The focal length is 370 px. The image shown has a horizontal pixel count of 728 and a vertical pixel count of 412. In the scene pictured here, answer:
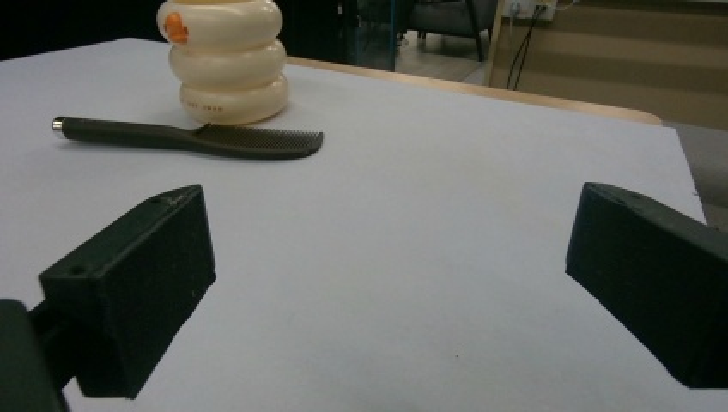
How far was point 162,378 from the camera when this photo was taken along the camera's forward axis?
0.15 m

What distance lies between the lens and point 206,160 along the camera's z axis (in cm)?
29.2

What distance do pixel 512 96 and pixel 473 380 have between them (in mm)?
405

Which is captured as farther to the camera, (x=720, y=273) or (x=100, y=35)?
(x=100, y=35)

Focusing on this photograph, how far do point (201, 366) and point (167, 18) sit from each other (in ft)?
0.89

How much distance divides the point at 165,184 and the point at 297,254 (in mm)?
128

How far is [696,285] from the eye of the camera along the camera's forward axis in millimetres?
64

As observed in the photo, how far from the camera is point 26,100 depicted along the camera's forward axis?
40.3 centimetres

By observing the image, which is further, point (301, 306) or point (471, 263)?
point (471, 263)

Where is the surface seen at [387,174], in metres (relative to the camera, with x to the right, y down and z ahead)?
(0.017, -0.023, 0.272)

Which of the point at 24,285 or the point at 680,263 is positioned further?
the point at 24,285

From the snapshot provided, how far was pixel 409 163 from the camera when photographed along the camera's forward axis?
28.4 centimetres

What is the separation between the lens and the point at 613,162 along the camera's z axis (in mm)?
283

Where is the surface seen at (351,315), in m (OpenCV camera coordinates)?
(-0.006, 0.050, 0.170)

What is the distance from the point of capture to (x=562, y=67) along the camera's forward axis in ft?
4.32

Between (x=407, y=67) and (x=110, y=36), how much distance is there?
2.21 meters

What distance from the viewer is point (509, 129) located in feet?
1.10

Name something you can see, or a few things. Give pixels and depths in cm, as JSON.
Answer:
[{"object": "container", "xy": [229, 59], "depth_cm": 30.8}, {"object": "comb", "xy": [189, 139], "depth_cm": 30.0}]
